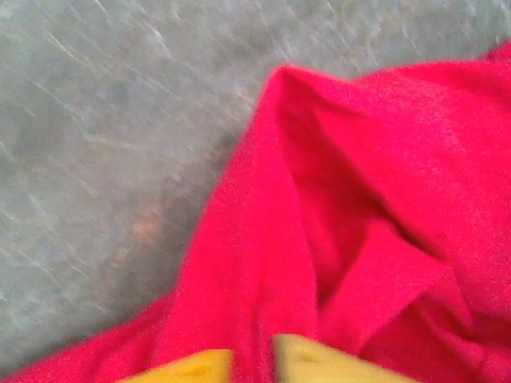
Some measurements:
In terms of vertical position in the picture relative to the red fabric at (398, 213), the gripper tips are further down.
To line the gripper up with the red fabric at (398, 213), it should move 5 cm right and 0 cm up.
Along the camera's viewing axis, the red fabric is 16 cm out.
